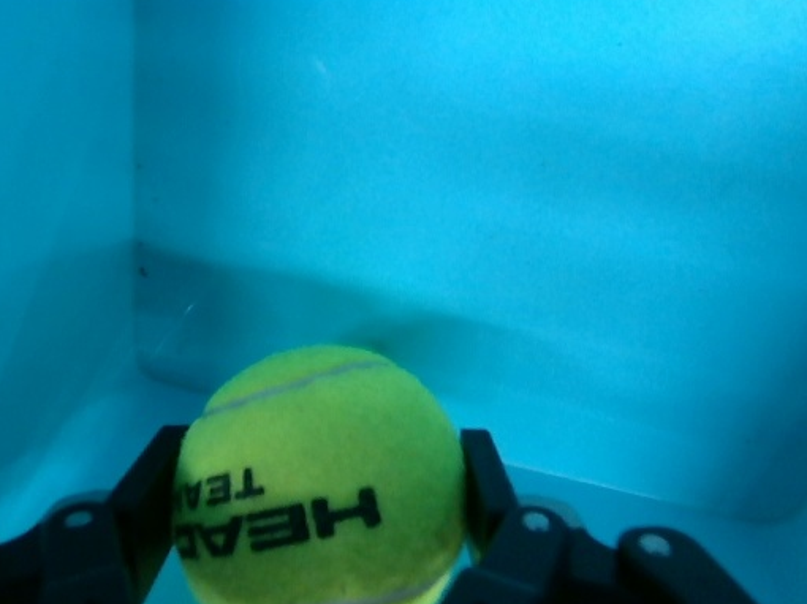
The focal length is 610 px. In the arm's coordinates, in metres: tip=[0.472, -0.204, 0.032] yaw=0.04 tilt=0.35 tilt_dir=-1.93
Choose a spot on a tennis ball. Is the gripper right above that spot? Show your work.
Tennis ball: at (318, 494)
Going straight down, the gripper lands at: (349, 376)
Gap right in the picture: about 0.006 m, after correcting for the viewing angle (in raw pixels, the point is left of the landing spot)
Gap up in the picture: about 0.028 m, after correcting for the viewing angle (in raw pixels, the point is below the landing spot)
Picture right, in the arm's axes = (cos(yaw), sin(yaw)) = (cos(0.04), sin(0.04)) = (0.999, 0.040)
Picture up, in the arm's axes = (-sin(yaw), cos(yaw)) = (-0.040, 0.999)
Move = gap right * picture right + gap up * picture up = 0.006 * (0.999, 0.040) + 0.028 * (-0.040, 0.999) = (0.005, 0.028) m
New position = tip + move = (0.472, -0.204) + (0.005, 0.028) = (0.477, -0.176) m
Length of the move = sqrt(0.005^2 + 0.028^2) = 0.028 m
Lined up (within 0.02 m)? 0.028 >= 0.02, so no
